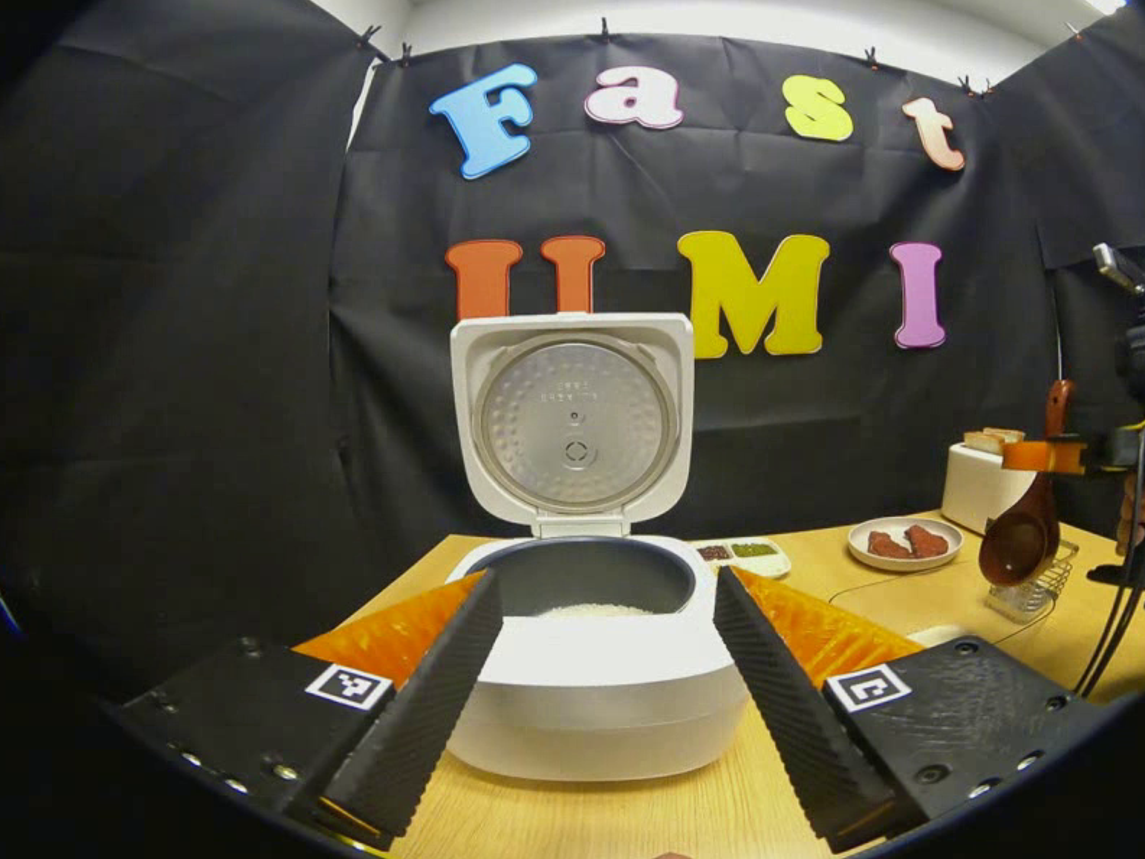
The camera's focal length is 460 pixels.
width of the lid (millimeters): 216
